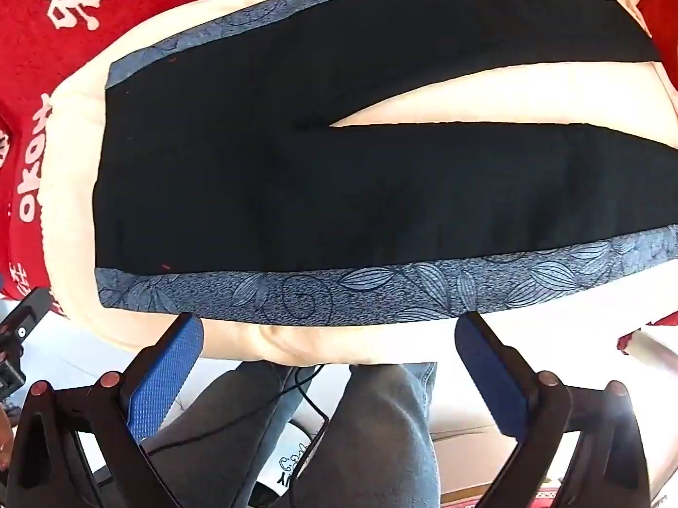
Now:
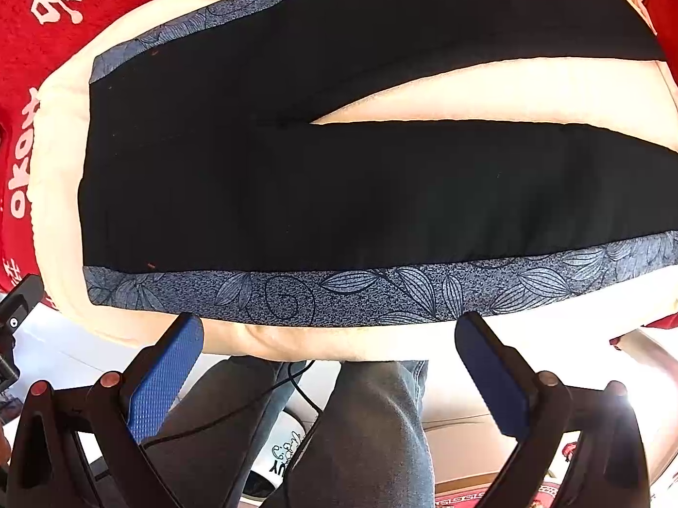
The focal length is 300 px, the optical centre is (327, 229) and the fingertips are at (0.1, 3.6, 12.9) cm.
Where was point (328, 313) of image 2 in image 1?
[345, 311]
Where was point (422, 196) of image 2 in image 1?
[436, 195]
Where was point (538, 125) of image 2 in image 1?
[542, 126]
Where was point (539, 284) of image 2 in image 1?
[549, 278]
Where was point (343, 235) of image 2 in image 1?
[361, 233]
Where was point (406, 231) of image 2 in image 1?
[418, 230]
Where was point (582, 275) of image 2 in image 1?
[589, 268]
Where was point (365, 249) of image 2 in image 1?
[380, 247]
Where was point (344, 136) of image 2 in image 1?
[358, 139]
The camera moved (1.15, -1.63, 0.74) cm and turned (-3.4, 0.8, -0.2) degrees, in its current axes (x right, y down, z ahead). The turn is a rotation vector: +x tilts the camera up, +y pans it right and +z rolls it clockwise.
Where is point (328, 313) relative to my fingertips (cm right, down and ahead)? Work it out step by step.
Same point in image 1: (345, 311)
Lens distortion: small
With the camera's turn undone = (345, 311) rotated by (3.4, -0.8, 0.2) degrees = (340, 292)
Disparity in y = 292 - 313 = -21 px
Pixels from centre = 292 - 229 = 63 px
Depth = (focal length · move down - pixels from centre · move ahead) / disparity = (300 · (-1.63) - 63 · 0.74) / (-21) = (-489 - 46.62) / (-21) = -535.62 / (-21) = 25.5 cm
Right of the camera ≈ 0.0 cm
Down from the camera ≈ 7.3 cm
From the fingertips = (right, down, depth) - fingertips = (0.0, 7.3, 25.5) - (0.1, 3.6, 12.9) = (-0.1, 3.7, 12.6) cm
Would the fingertips close on that exact spot? no
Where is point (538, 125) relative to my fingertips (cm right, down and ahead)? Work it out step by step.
Same point in image 1: (542, 126)
Lens distortion: too large to triangulate
Depth by eye ≈ 20.4 cm
Right of the camera ≈ 18.6 cm
Down from the camera ≈ -9.1 cm
From the fingertips = (right, down, depth) - fingertips = (18.6, -9.1, 20.4) - (0.1, 3.6, 12.9) = (18.5, -12.7, 7.5) cm
Would the fingertips close on that exact spot? no
